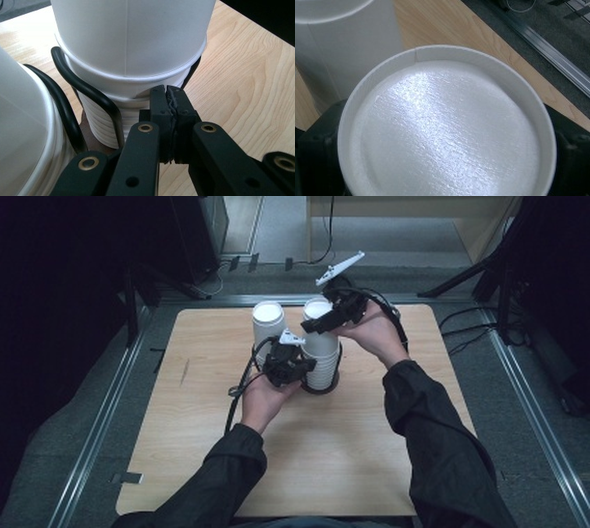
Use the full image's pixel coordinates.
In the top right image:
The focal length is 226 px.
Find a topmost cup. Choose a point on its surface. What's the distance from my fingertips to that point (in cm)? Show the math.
Where the fingertips would meet: pixel (435, 116), depth ≈ 11.2 cm
Topmost cup: pixel (447, 135), depth ≈ 7.9 cm
Ahead = object depth - fingertip depth = 7.9 - 11.2 = -3.3 cm
Right of the fingertips ≈ 0.2 cm
Down from the fingertips ≈ 0.4 cm
Distance = √(ahead² + right² + down²) = √((-3.3)² + 0.2² + 0.4²) = 3.3 cm
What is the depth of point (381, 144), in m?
0.077
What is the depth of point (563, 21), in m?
1.287
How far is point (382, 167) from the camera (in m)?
0.074
